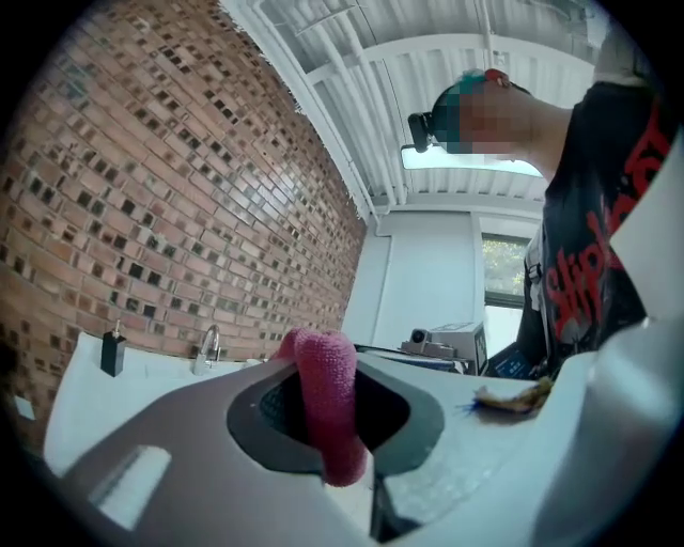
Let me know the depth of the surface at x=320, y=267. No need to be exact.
Roughly 52 inches.
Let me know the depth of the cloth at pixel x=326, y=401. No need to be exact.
Roughly 3 inches.
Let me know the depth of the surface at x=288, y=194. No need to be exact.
Roughly 37 inches.
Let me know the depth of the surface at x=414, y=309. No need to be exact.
Roughly 60 inches.
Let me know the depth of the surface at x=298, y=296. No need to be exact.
Roughly 44 inches.
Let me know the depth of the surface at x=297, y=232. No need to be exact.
Roughly 42 inches.
